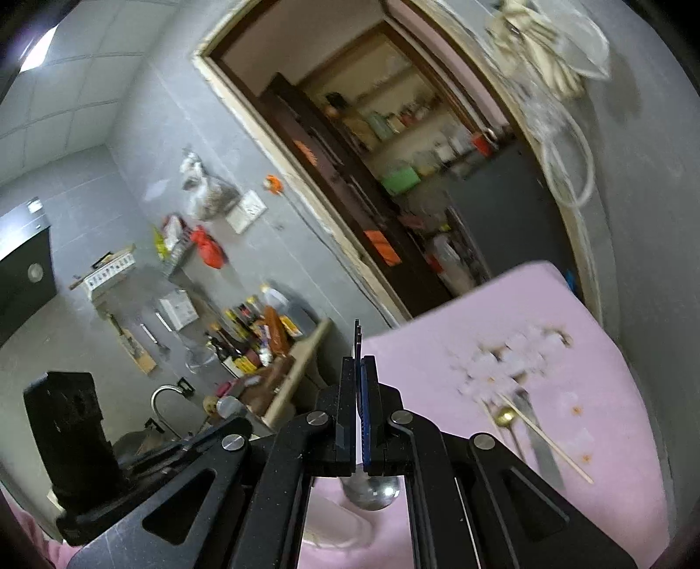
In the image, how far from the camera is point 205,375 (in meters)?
1.02

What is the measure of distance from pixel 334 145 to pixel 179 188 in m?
0.94

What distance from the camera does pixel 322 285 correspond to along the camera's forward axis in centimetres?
96.0

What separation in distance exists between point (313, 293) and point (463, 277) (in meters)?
1.13

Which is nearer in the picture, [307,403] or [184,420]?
[184,420]

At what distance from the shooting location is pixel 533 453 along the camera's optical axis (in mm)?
204

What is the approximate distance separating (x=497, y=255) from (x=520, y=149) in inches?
19.39

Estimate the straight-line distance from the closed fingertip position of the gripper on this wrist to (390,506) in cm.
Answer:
27.2

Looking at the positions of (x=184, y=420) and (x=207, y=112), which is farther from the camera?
(x=184, y=420)

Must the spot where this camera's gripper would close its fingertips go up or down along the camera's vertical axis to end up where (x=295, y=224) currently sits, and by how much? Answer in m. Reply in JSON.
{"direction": "up", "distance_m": 0.273}

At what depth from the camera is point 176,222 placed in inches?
37.10

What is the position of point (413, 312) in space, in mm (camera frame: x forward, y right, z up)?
(1032, 242, -67)

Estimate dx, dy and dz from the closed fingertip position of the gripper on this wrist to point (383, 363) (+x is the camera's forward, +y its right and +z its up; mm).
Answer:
(420, 65, -104)

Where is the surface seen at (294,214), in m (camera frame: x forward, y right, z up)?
(0.849, -0.188, 0.268)

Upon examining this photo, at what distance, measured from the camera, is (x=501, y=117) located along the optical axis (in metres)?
1.04

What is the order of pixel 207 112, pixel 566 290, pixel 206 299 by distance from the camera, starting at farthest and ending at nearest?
pixel 206 299
pixel 207 112
pixel 566 290

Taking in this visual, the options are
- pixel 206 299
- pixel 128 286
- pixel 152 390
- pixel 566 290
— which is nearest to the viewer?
pixel 566 290

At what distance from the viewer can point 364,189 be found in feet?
5.00

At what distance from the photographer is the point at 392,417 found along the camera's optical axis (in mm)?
80

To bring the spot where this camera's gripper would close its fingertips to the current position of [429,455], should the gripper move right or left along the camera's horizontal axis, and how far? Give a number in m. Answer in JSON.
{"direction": "right", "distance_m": 0.020}

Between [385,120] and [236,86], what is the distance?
4.238 feet

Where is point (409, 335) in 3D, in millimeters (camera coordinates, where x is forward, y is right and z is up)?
(570, 125, -85)

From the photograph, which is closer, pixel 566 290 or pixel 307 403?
pixel 566 290

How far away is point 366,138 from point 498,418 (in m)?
1.98

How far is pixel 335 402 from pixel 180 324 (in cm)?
113.7

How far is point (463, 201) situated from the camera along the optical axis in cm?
100.1

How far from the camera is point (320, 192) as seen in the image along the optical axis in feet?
2.76
